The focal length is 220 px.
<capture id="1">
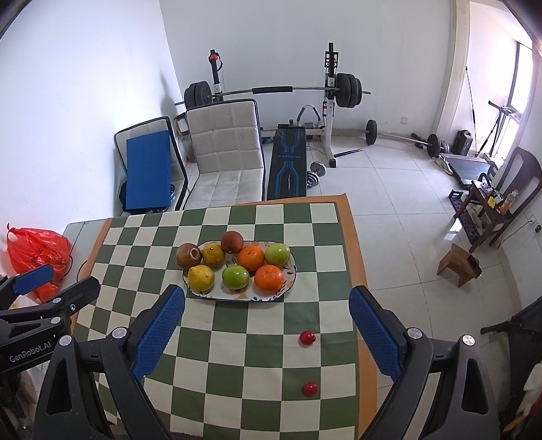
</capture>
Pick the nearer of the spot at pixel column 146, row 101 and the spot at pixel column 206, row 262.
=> the spot at pixel column 206, row 262
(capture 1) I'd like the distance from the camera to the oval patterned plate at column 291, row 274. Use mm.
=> 480 mm
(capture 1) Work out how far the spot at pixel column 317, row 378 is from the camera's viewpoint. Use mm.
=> 345 mm
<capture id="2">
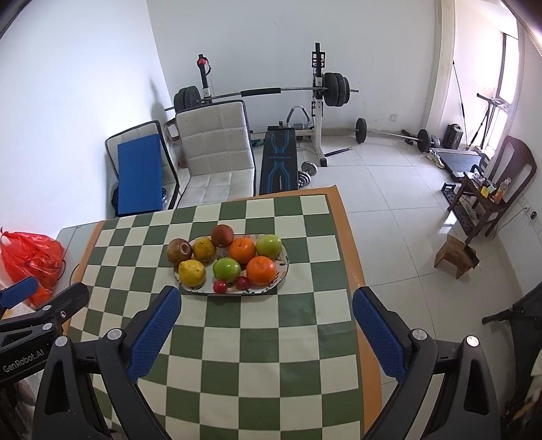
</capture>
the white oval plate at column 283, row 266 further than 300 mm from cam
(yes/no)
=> yes
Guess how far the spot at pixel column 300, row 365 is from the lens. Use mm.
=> 348 mm
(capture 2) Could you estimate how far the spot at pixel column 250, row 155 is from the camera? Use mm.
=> 1179 mm
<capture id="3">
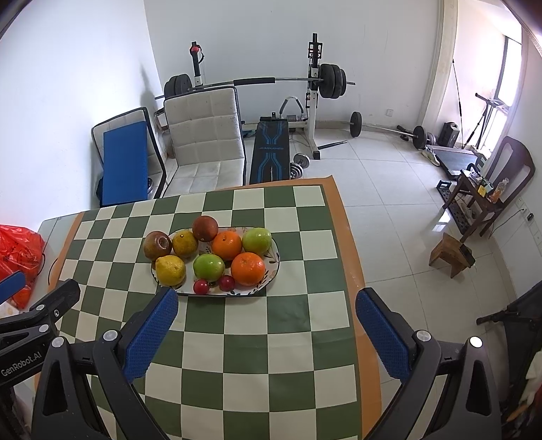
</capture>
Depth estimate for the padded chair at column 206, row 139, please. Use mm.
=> 1079 mm
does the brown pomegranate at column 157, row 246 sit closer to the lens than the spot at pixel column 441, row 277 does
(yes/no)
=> yes
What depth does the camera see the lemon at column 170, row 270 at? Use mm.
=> 367 mm
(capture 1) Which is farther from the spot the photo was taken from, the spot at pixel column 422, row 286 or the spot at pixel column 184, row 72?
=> the spot at pixel column 184, row 72
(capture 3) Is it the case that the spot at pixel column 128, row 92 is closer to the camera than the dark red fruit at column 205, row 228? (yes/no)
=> no
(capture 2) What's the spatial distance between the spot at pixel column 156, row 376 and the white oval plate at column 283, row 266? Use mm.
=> 386 mm
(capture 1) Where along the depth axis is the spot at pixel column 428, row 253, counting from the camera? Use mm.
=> 1259 mm
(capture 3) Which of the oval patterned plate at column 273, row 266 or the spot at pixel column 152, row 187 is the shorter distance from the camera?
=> the oval patterned plate at column 273, row 266
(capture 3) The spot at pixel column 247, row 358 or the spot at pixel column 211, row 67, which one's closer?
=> the spot at pixel column 247, row 358
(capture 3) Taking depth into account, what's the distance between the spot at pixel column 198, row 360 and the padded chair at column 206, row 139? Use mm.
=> 1049 mm
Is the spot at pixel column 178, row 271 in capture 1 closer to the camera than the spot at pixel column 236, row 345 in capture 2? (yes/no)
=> no
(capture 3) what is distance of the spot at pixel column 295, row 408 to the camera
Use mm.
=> 259 mm
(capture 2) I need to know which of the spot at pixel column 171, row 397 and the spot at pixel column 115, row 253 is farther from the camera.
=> the spot at pixel column 115, row 253
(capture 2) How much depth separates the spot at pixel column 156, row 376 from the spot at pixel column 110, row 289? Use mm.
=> 142 mm
